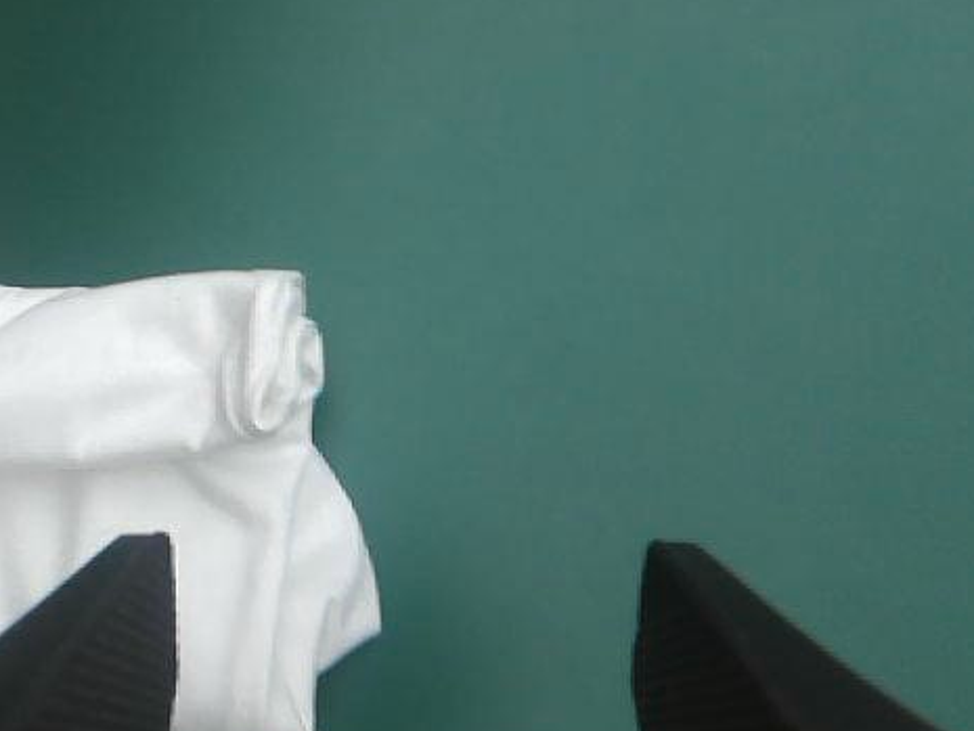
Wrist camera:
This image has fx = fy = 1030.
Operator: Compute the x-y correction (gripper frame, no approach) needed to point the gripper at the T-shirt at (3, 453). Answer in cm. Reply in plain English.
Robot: Move the gripper 12.2 cm left and 7.2 cm down.
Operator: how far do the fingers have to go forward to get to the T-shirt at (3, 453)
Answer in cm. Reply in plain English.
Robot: Looks like 18.2 cm.
